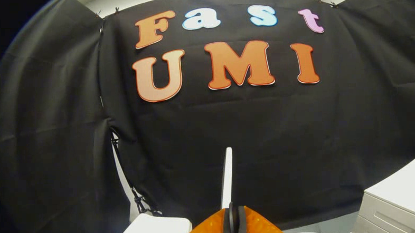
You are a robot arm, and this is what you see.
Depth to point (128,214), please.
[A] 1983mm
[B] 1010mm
[B]
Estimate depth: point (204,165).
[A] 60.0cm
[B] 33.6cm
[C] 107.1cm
[C]
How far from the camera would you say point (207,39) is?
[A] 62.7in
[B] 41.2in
[B]
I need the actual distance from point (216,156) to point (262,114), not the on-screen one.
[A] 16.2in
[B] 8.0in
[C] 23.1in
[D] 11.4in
[A]
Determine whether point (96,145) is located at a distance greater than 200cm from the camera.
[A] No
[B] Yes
[A]
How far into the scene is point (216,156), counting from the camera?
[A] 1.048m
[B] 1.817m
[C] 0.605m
[A]
